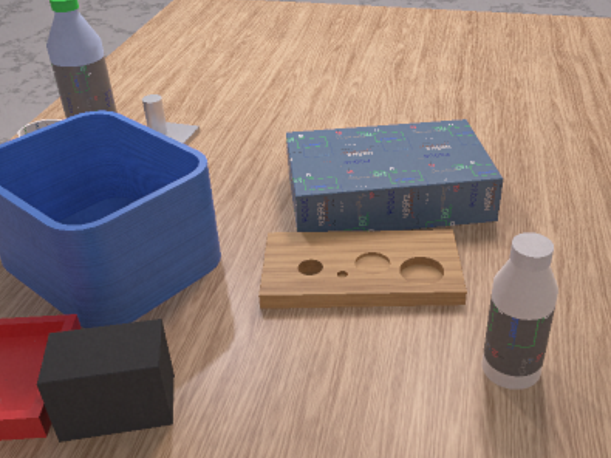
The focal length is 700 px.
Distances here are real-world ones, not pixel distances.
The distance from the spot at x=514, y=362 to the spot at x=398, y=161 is 280mm.
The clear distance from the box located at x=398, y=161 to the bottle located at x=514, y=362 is 179mm.
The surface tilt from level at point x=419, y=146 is 0 deg.
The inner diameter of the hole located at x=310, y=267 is 24mm.
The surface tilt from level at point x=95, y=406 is 90 deg.
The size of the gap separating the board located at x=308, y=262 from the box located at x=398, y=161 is 6mm.
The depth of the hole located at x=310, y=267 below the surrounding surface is 14mm.
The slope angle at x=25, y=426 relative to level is 89 deg.
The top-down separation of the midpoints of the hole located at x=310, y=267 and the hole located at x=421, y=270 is 105mm.
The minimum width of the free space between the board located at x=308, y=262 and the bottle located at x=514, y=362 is 57mm.
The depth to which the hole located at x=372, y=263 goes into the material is 4mm.
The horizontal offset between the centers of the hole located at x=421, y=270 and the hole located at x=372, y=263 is 48mm.
